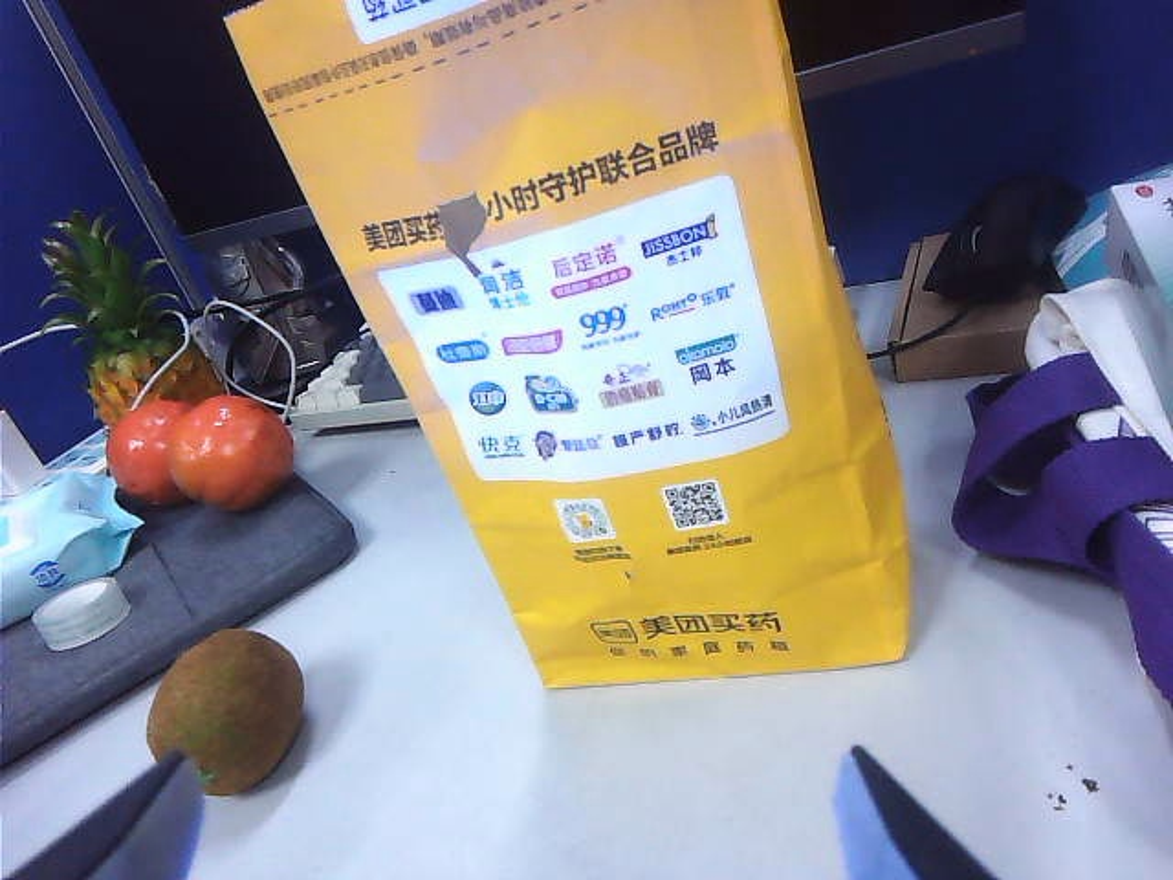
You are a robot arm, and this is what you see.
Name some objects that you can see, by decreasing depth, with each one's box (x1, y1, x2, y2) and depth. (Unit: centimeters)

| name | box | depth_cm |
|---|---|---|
| white box | [0, 411, 44, 497] | 73.2 |
| pineapple | [42, 211, 224, 425] | 68.3 |
| computer monitor | [26, 0, 1025, 251] | 60.5 |
| red tomato | [106, 400, 191, 504] | 59.6 |
| blue wet wipes pack | [0, 471, 143, 627] | 54.6 |
| red tomato | [169, 396, 293, 512] | 53.9 |
| dark gray tray | [0, 477, 356, 766] | 52.0 |
| black computer mouse | [924, 176, 1087, 302] | 49.1 |
| white round cap | [33, 578, 130, 651] | 48.5 |
| blue wet wipes pack | [1054, 163, 1173, 290] | 47.8 |
| brown cardboard box | [889, 235, 1039, 381] | 47.7 |
| brown kiwi fruit | [147, 629, 304, 796] | 35.3 |
| purple strap | [953, 354, 1173, 702] | 34.5 |
| yellow paper bag | [227, 0, 909, 686] | 24.3 |

